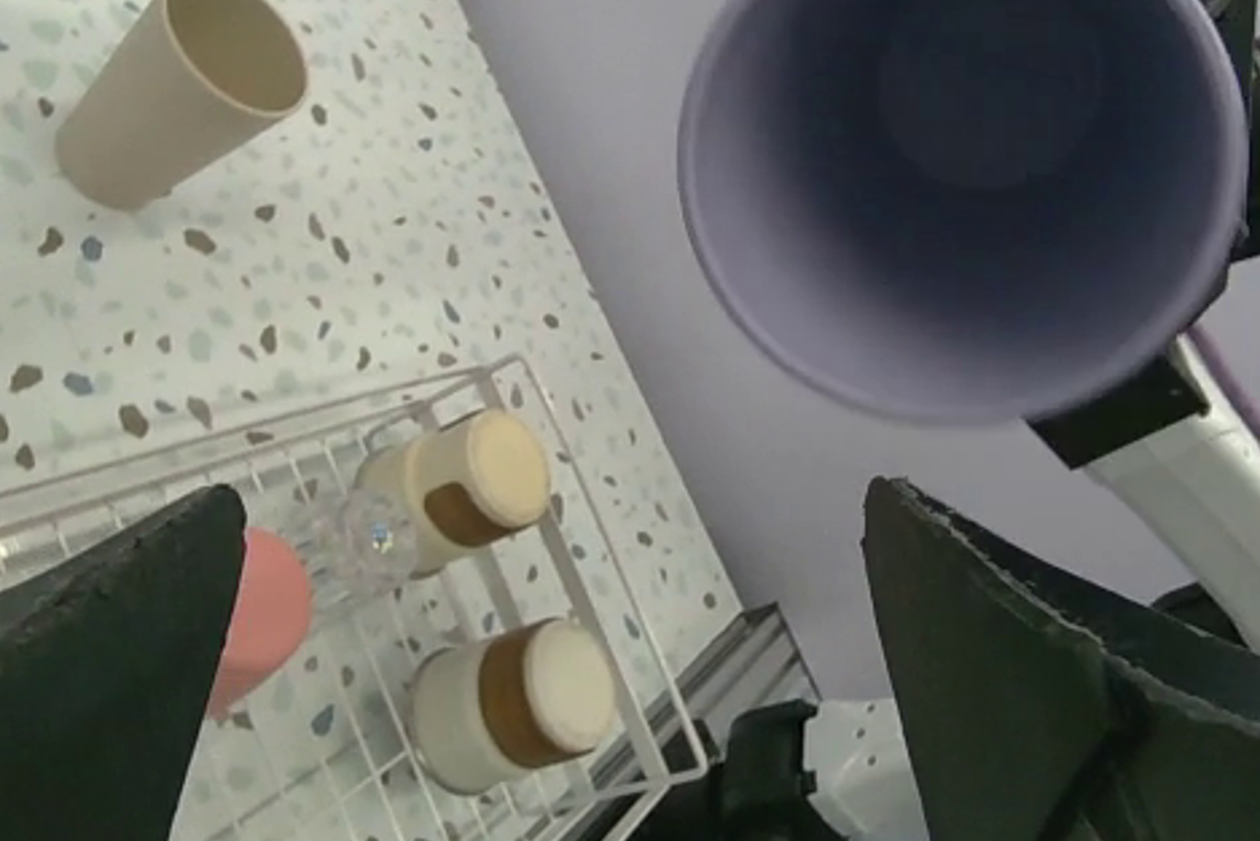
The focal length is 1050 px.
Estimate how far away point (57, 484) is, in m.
0.49
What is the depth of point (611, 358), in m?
0.94
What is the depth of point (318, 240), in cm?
70.5
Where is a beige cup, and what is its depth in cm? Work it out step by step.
Position in the image: (116, 143)
Opposite edges: (112, 205), (265, 1)
Span in the image = sqrt((265 - 112)^2 + (205 - 1)^2) = 255 px
True span: about 14.1 cm
Distance from the camera = focal length * true span / span in the image = 1050 * 14.1 / 255 = 58.1 cm
